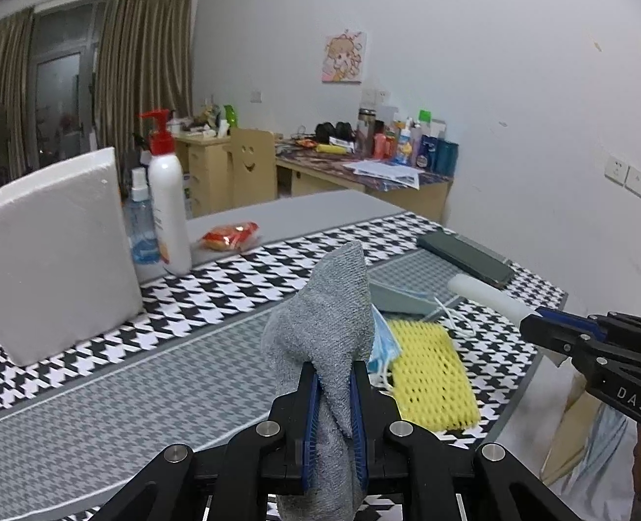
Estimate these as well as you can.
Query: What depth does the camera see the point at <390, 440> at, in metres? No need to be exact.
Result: 0.07 metres
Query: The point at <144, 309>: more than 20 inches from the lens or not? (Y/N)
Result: N
